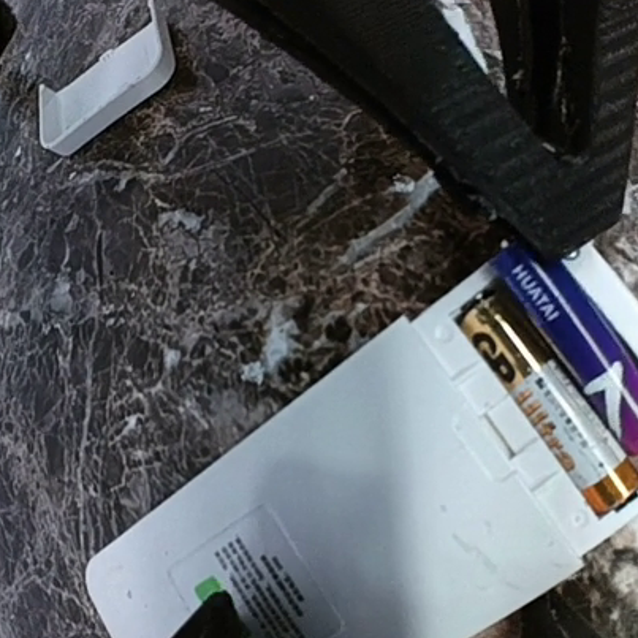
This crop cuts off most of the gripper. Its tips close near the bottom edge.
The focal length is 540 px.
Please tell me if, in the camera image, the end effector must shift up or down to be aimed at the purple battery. up
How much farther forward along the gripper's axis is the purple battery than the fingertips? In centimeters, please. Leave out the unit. 1.3
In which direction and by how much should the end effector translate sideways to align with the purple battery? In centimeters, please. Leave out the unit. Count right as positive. 3.8
